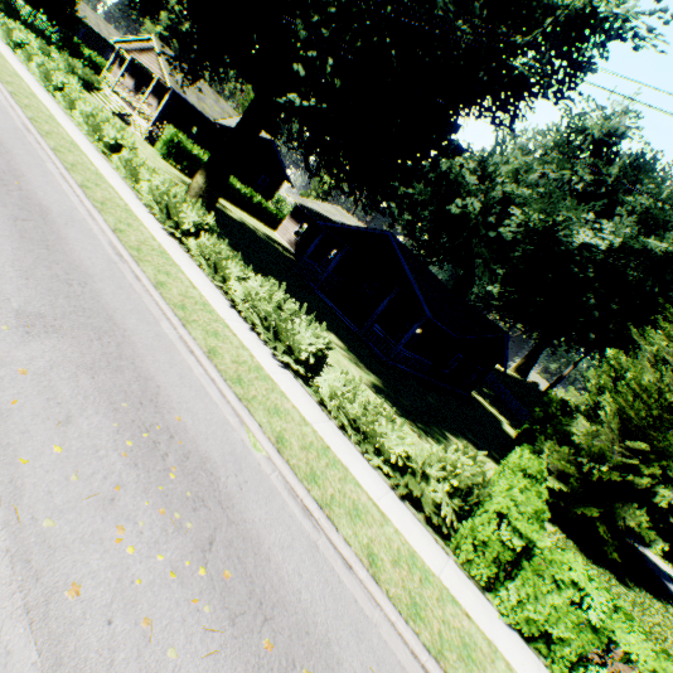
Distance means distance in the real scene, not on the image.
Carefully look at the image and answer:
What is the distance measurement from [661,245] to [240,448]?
34.3 metres

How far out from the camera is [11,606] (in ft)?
10.9

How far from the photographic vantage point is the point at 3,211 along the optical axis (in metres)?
8.15

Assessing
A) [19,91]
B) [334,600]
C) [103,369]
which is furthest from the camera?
[19,91]

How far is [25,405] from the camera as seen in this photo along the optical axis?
16.1 feet

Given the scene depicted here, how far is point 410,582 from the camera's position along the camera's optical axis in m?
7.28

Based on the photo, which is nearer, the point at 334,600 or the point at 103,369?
the point at 334,600

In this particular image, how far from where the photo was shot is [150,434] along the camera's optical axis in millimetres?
5984

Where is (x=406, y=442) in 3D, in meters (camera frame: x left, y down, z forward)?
(-1.77, 2.72, 10.55)

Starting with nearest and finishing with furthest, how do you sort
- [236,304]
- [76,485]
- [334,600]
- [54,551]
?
[54,551]
[76,485]
[334,600]
[236,304]

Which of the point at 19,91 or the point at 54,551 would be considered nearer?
the point at 54,551

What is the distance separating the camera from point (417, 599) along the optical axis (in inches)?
278

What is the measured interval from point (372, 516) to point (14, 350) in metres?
6.76

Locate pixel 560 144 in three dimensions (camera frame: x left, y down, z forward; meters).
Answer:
(-21.88, -18.91, 39.59)

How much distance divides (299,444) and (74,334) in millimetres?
4671

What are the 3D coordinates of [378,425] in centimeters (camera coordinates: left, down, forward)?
(-108, 231, 1069)

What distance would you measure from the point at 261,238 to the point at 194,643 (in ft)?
91.3

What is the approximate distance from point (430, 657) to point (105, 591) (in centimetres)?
477

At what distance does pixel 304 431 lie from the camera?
915 cm

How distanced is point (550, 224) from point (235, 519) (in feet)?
105

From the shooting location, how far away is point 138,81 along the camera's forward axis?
1573 inches

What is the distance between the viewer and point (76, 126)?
1846 cm

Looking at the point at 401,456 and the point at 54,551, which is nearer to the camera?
the point at 54,551
